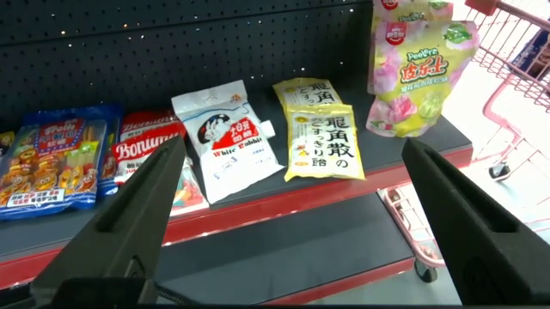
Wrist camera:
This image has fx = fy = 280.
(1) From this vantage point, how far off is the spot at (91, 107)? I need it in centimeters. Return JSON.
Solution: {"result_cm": 54.2}
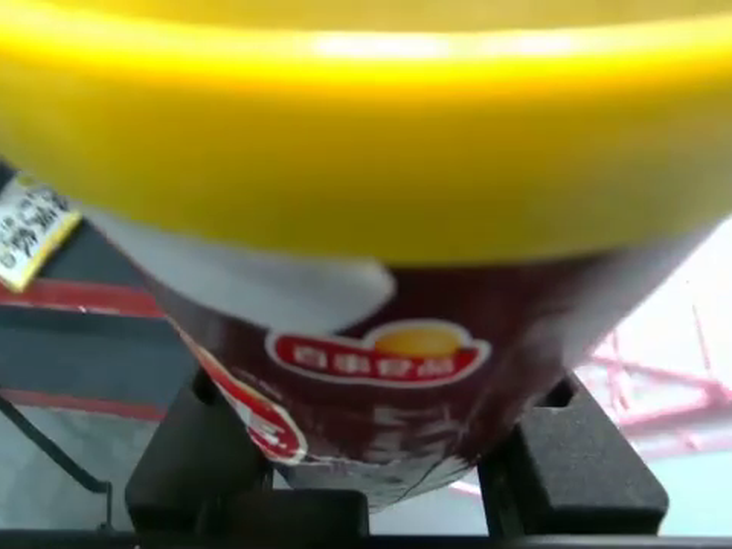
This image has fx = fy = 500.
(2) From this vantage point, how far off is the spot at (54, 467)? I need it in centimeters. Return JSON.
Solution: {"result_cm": 91.2}
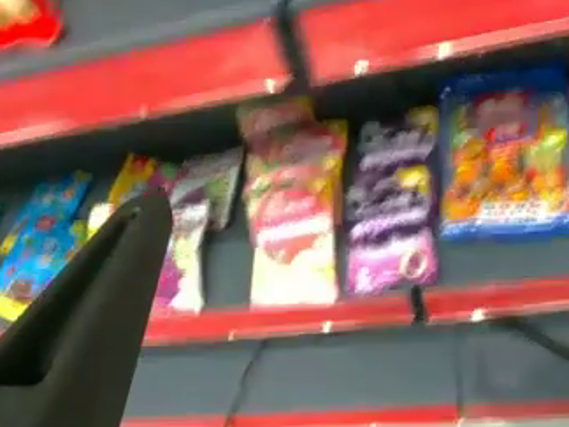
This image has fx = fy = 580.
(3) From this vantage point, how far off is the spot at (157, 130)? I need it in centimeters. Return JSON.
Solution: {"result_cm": 90.7}
